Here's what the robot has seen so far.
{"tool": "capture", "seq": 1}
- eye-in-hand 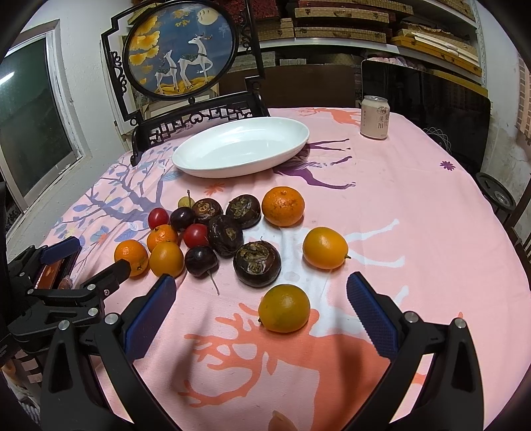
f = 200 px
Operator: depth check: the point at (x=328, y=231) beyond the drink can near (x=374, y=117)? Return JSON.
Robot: {"value": false}
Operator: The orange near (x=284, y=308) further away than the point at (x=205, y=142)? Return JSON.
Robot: {"value": false}
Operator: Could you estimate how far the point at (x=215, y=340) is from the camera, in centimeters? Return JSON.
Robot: {"value_cm": 13.7}
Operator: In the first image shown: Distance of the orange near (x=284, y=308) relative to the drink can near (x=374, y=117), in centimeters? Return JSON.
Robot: {"value_cm": 40.1}
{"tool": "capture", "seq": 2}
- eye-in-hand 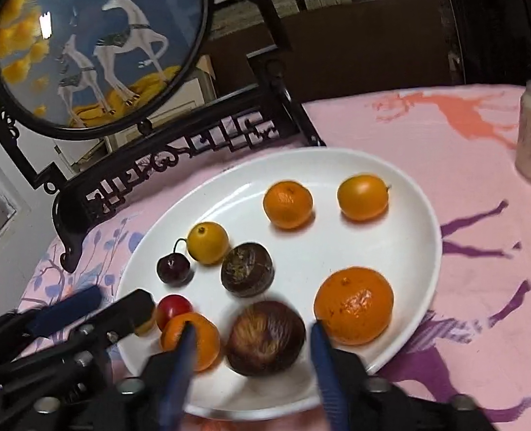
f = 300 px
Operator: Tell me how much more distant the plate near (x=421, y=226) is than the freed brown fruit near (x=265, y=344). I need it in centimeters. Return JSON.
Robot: {"value_cm": 5.7}
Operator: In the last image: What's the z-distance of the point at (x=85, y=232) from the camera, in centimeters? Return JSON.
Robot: {"value_cm": 41.4}
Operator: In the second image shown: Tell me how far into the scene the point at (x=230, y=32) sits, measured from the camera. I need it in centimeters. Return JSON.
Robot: {"value_cm": 93.5}
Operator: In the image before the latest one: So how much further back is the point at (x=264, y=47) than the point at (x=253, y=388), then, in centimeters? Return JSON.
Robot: {"value_cm": 77.3}
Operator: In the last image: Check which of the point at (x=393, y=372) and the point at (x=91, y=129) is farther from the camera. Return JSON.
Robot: {"value": "point at (x=91, y=129)"}
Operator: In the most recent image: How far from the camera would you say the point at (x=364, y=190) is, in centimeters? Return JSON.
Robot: {"value_cm": 21.8}
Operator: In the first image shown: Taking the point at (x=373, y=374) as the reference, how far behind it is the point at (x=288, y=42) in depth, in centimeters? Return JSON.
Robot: {"value_cm": 73.3}
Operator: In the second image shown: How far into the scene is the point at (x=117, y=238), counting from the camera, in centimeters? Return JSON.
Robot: {"value_cm": 35.6}
